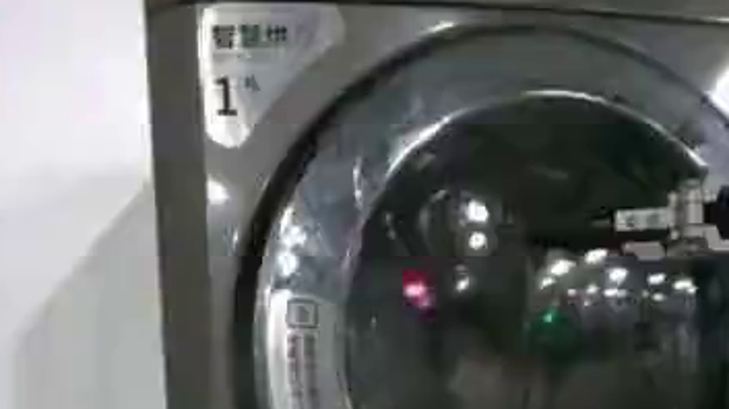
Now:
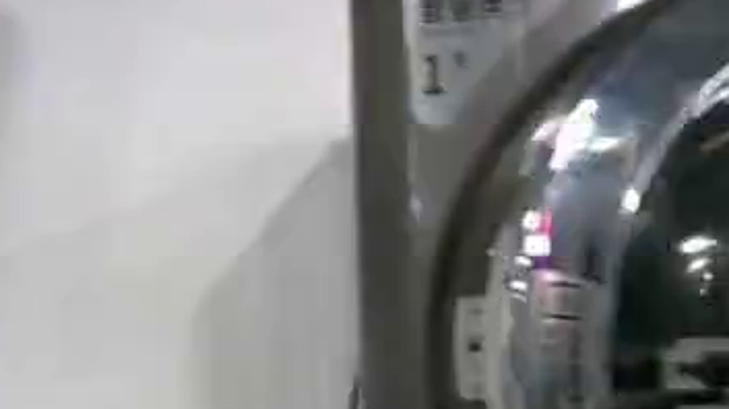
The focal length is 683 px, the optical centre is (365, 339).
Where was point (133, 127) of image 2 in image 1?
out of view
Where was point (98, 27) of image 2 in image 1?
out of view
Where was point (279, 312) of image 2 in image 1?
[107, 342]
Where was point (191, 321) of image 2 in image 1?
[8, 354]
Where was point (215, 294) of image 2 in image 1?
[35, 325]
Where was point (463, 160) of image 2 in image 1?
[258, 177]
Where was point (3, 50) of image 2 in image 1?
out of view
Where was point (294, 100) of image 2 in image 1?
[115, 125]
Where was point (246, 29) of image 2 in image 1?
[62, 53]
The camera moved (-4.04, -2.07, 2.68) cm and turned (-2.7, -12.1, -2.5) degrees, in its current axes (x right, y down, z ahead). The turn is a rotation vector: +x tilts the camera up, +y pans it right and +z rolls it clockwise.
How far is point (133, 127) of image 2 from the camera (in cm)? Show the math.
In image 1: out of view, so can't triangulate
Estimated depth ~ 137.8 cm
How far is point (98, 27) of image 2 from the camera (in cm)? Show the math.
In image 1: out of view, so can't triangulate
Estimated depth ~ 136.9 cm
